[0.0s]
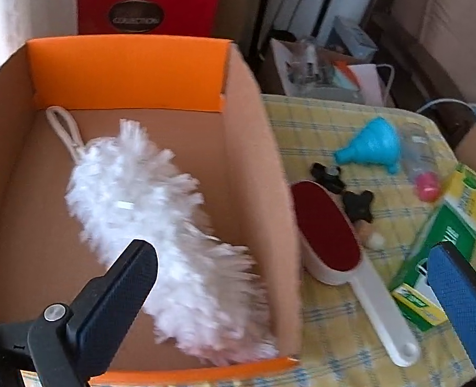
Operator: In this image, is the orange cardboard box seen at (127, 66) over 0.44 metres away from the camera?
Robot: no
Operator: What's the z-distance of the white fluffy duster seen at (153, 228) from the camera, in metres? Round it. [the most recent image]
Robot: about 0.20 metres
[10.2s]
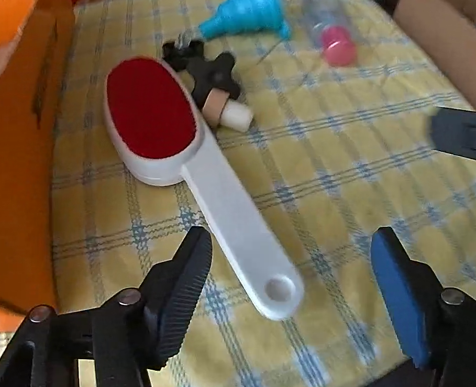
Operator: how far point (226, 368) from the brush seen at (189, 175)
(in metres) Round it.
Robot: about 0.10 metres
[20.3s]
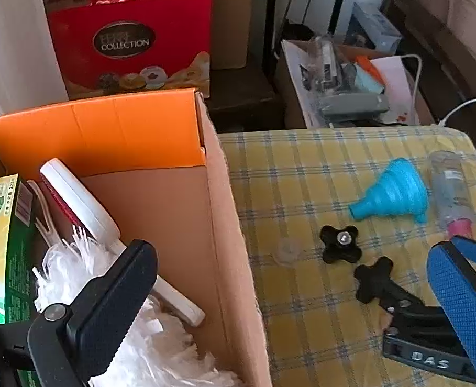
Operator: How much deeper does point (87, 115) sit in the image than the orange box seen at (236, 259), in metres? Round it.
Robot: about 0.06 metres
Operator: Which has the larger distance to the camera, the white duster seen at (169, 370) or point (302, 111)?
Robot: point (302, 111)
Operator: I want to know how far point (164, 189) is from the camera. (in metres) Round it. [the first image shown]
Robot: about 0.22 metres
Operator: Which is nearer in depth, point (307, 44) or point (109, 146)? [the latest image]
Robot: point (109, 146)
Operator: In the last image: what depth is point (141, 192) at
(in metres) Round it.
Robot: about 0.31 metres
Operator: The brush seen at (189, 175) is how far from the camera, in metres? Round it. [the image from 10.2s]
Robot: about 0.17 metres
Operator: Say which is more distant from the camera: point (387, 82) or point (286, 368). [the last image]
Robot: point (387, 82)
